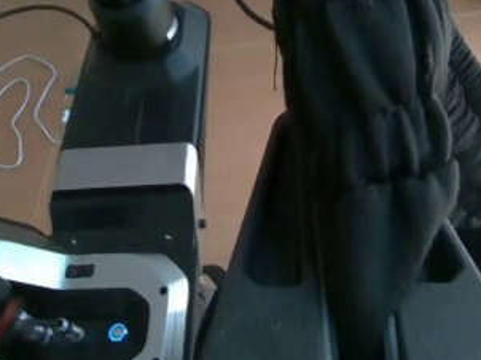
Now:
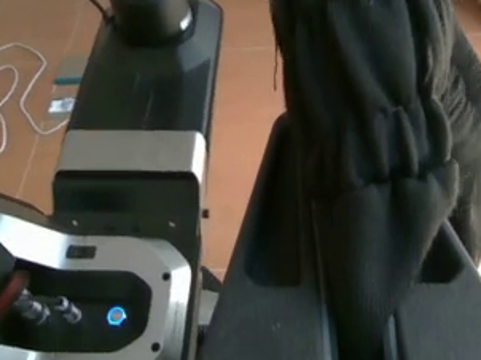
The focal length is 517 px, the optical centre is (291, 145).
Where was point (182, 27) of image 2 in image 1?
[168, 38]
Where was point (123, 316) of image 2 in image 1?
[124, 332]
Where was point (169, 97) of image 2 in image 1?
[160, 109]
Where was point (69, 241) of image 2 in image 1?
[67, 261]
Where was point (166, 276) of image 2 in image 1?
[163, 290]
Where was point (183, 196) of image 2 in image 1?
[178, 208]
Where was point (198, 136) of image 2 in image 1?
[189, 147]
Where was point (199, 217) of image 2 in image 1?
[195, 228]
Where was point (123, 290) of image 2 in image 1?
[122, 307]
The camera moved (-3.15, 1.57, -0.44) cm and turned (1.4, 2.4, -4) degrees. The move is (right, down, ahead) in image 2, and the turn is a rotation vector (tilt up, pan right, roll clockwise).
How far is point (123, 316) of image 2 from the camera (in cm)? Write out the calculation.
Same point in image 1: (124, 332)
Lens distortion: small
Corrected for the turn = (124, 332) rotated by (-1.4, -2.4, 4) degrees = (85, 336)
Disparity in x = 85 - 123 = -38 px
Pixels from centre = 85 - 291 = -206 px
Depth = (focal length * move right - pixels from centre * move ahead) / disparity = (517 * (-3.15) - (-206) * (-0.44)) / (-38) = (-1628.55 - 90.64) / (-38) = -1719.19 / (-38) = 45.2 cm
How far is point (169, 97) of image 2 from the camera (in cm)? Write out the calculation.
Same point in image 1: (160, 109)
Lens distortion: small
Corrected for the turn = (160, 109) rotated by (-1.4, -2.4, 4) degrees = (139, 111)
Disparity in x = 139 - 169 = -30 px
Pixels from centre = 139 - 291 = -152 px
Depth = (focal length * move right - pixels from centre * move ahead) / disparity = (517 * (-3.15) - (-152) * (-0.44)) / (-30) = (-1628.55 - 66.88) / (-30) = -1695.43 / (-30) = 56.5 cm
